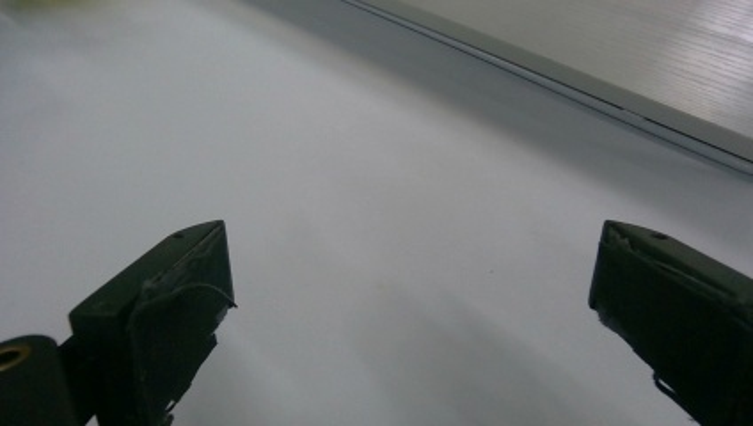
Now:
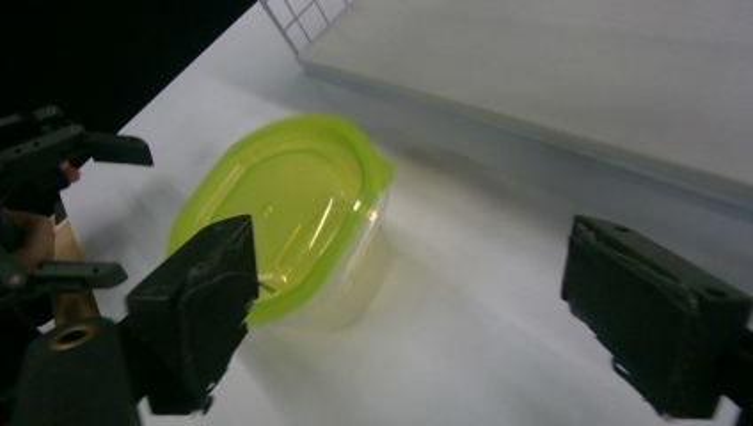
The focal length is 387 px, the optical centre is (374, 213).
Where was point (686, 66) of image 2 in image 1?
[545, 0]
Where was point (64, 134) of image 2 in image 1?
moved
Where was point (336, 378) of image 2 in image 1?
[210, 197]
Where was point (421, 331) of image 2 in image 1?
[306, 161]
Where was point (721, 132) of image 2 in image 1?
[561, 40]
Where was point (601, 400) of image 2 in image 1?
[452, 208]
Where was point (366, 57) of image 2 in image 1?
out of view
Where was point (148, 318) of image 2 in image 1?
on the gripper
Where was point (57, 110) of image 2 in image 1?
moved
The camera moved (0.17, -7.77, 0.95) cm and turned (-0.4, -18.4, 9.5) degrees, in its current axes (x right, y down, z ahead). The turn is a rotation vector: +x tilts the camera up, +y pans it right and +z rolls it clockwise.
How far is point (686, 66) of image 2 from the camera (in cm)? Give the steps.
Same point in image 1: (545, 0)
Lens distortion: small
Without the rotation = (545, 0) rotated by (0.4, 18.4, -9.5) degrees = (674, -92)
Shift in y = -92 − 66 = -158 px
Pixels from centre = -92 − 213 = -305 px
Depth = (focal length × move down − pixels from centre × move ahead) ÷ shift = (387 × (-7.77) − (-305) × 0.95) ÷ (-158) = (-3006.99 − (-289.75)) ÷ (-158) = -2717.24 ÷ (-158) = 17.2 cm
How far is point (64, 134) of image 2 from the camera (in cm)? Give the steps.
Same point in image 1: it moved, so can't triangulate
Depth by eye ≈ 24.9 cm
